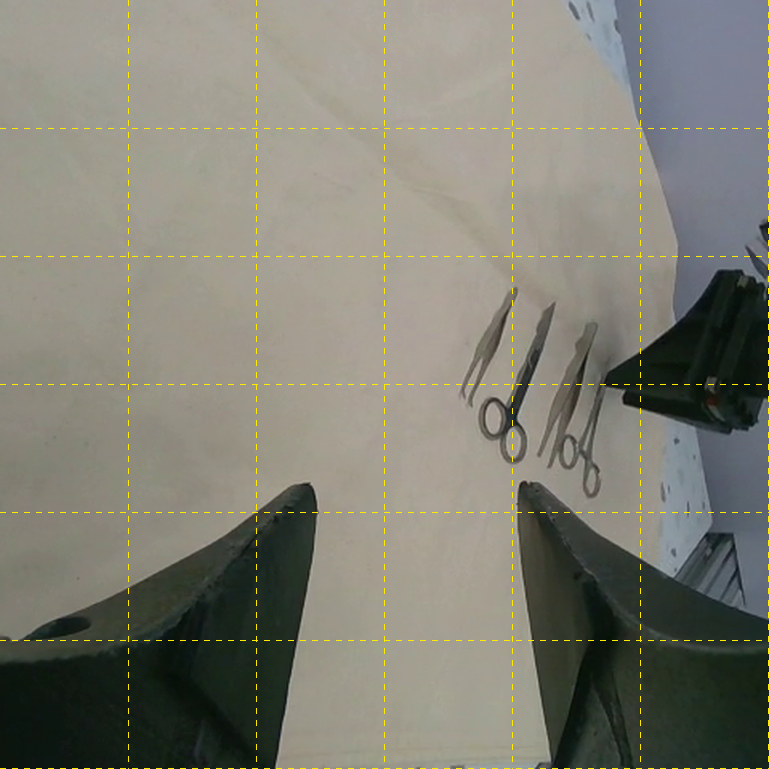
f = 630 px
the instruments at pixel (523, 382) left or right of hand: Right.
